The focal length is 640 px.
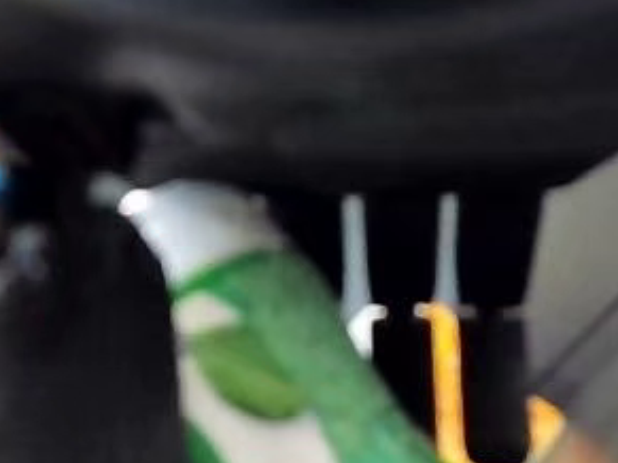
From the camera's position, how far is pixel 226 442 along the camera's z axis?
7.5 cm

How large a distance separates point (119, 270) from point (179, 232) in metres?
0.023

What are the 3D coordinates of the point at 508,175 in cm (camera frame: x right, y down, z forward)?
(2.3, -0.7, 7.5)

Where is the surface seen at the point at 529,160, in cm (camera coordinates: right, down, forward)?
(2.4, -0.8, 6.9)

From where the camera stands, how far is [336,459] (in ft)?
0.241

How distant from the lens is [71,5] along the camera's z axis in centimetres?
5.3

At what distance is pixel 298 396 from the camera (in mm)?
77

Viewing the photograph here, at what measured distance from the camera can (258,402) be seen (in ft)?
0.250

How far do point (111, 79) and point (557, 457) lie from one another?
5.12 inches

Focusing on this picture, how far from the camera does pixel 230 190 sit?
0.084m

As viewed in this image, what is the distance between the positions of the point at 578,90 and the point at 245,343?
0.046 metres

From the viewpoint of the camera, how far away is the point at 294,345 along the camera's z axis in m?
0.079

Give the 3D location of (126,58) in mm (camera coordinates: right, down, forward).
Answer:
(-14, -13, 57)

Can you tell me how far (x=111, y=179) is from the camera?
6.7 cm

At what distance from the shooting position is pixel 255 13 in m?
0.053
